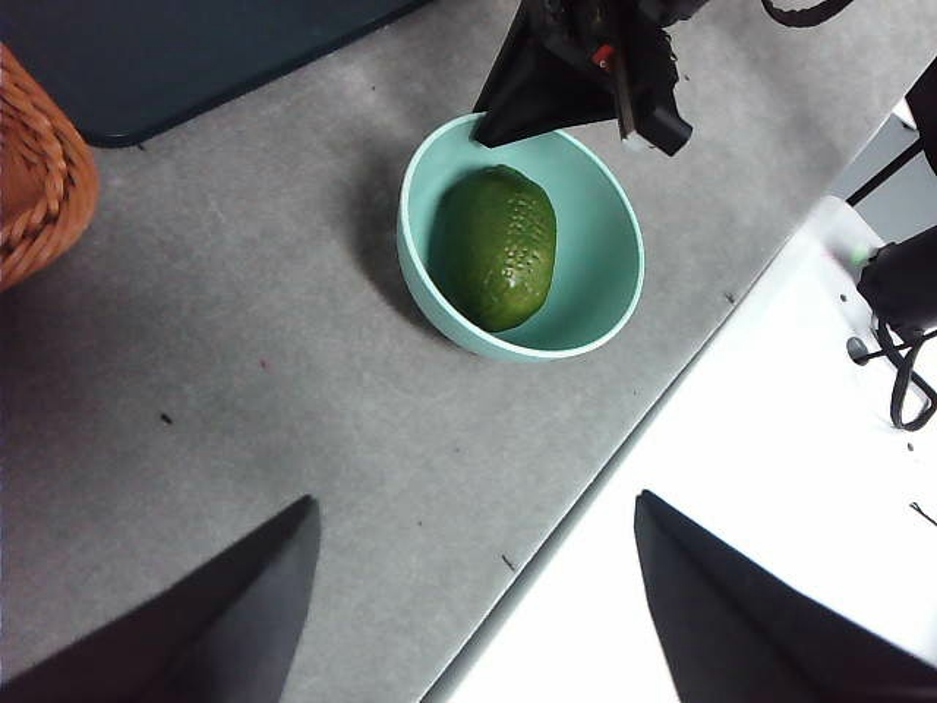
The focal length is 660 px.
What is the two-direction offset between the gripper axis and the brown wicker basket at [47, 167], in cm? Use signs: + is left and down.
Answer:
14.1, -5.1
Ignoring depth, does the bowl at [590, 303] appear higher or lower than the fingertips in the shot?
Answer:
higher
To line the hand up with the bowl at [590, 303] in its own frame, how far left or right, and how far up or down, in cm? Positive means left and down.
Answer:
-5.4, 2.1
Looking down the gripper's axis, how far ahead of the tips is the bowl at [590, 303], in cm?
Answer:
21.0
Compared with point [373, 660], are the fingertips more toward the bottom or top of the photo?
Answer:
top
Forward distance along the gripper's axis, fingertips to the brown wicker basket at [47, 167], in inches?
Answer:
4.7
